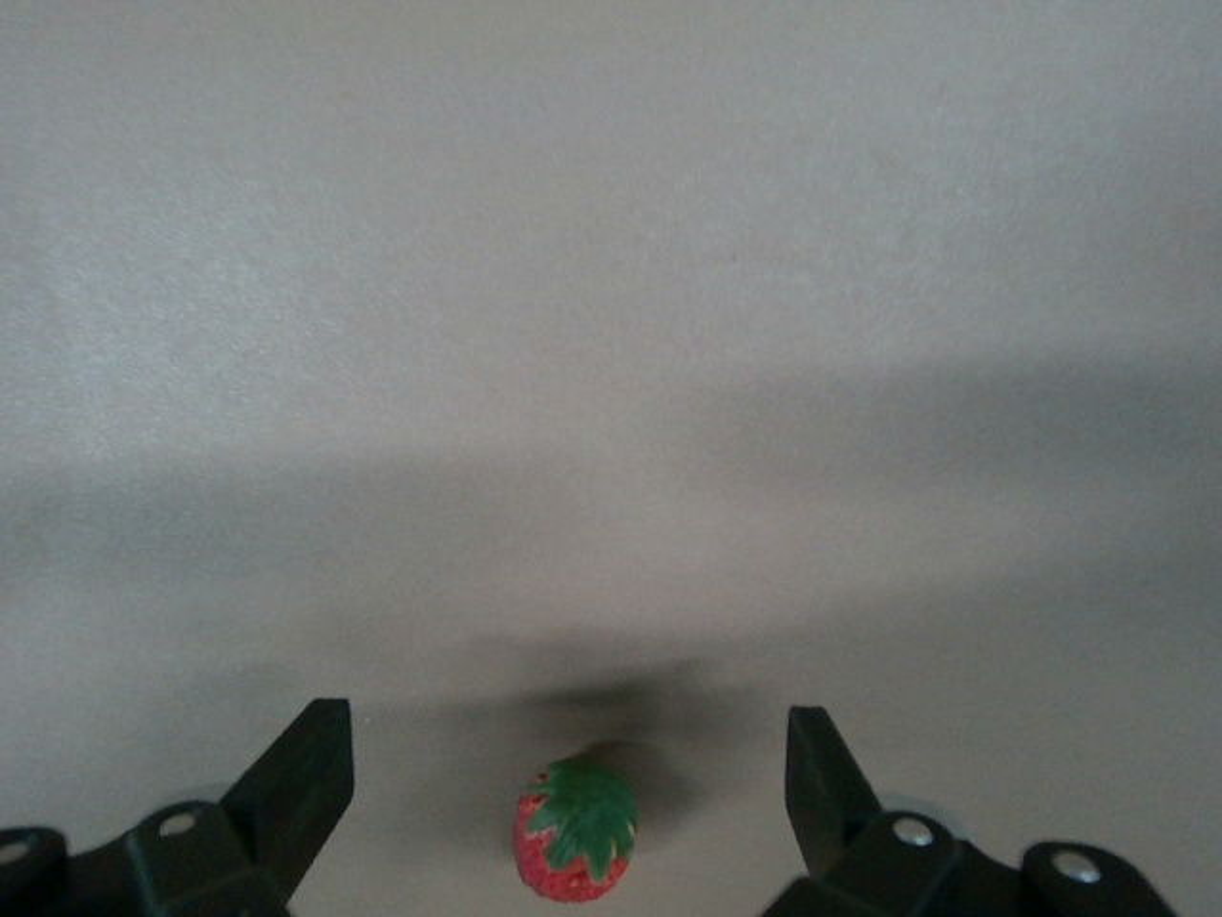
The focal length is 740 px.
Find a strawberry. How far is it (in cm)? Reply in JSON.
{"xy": [575, 830], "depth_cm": 17.3}
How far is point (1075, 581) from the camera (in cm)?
18.9
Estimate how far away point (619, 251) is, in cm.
17.8
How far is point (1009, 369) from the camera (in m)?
0.182
